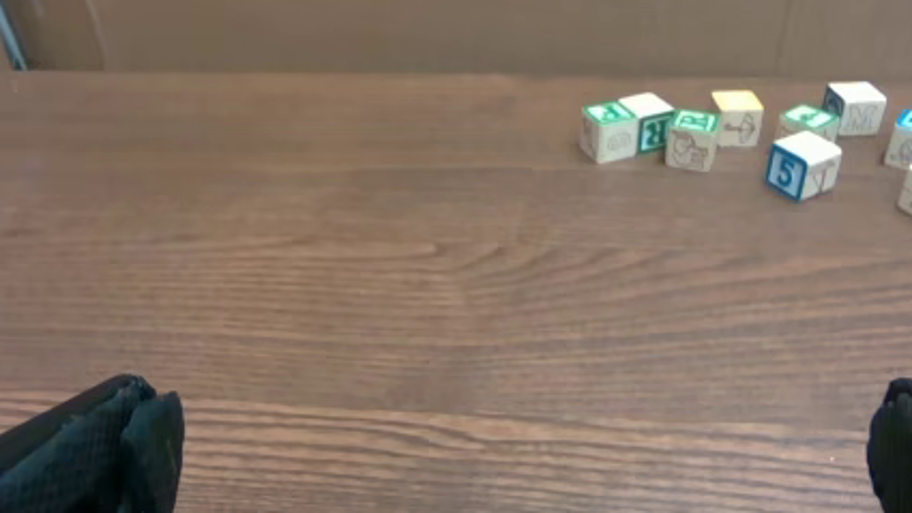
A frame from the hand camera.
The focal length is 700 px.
how far is the cream cube seen at (739,104) off the gripper centerline, left or right? [meters] Positive means right. -> 0.164
In the direction the fingers point, how far is the cream cube seen at (739,104) ahead of the jaws? [meters] -> 0.382
